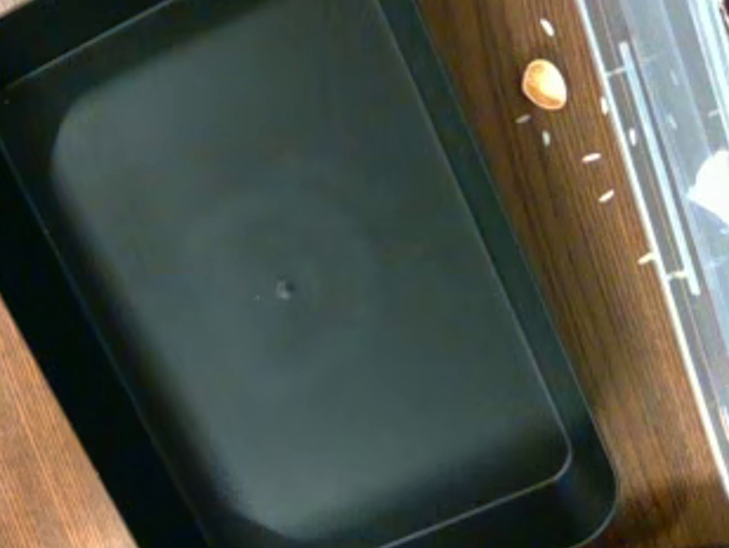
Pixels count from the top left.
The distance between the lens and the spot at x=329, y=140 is 32 cm.
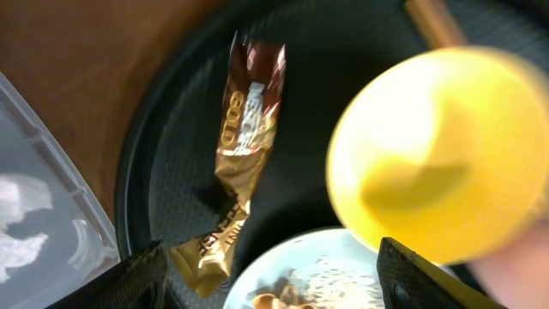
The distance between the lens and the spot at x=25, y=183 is 20 cm.
